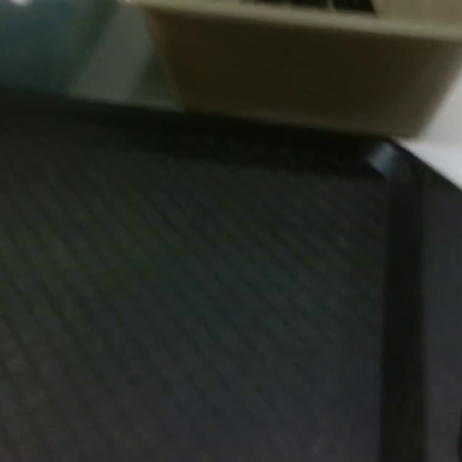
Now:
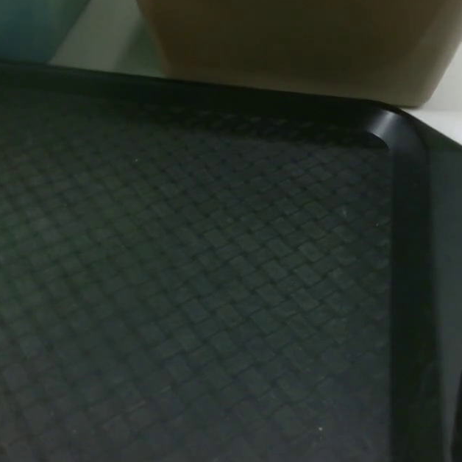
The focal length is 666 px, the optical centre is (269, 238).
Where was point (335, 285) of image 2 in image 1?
[331, 313]
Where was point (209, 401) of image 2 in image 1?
[212, 422]
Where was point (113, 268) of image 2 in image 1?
[125, 295]
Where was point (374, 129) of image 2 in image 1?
[372, 161]
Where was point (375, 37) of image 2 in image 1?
[373, 74]
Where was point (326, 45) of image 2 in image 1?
[327, 81]
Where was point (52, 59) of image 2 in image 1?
[68, 89]
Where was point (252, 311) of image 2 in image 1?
[254, 337]
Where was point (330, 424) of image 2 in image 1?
[324, 445]
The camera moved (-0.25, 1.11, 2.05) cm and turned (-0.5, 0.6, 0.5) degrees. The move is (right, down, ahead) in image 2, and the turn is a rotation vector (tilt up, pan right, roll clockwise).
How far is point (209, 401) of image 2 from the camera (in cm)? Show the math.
In image 1: (212, 422)
Lens distortion: small
With the camera's turn undone = (212, 422) rotated by (0.5, -0.6, -0.5) degrees = (207, 416)
Disparity in y = 416 - 401 = 15 px
Pixels from centre = 416 - 238 = 178 px
Depth = (focal length · move down - pixels from centre · move ahead) / disparity = (666 · 1.11 - 178 · 2.05) / 15 = (739.26 - 364.9) / 15 = 374.36 / 15 = 25.0 cm
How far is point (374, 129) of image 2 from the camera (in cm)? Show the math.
In image 1: (372, 161)
Lens distortion: small
With the camera's turn undone = (372, 161) rotated by (0.5, -0.6, -0.5) degrees = (364, 154)
Disparity in y = 154 - 129 = 25 px
Pixels from centre = 154 - 238 = -84 px
Depth = (focal length · move down - pixels from centre · move ahead) / disparity = (666 · 1.11 - (-84) · 2.05) / 25 = (739.26 - (-172.2)) / 25 = 911.46 / 25 = 36.5 cm
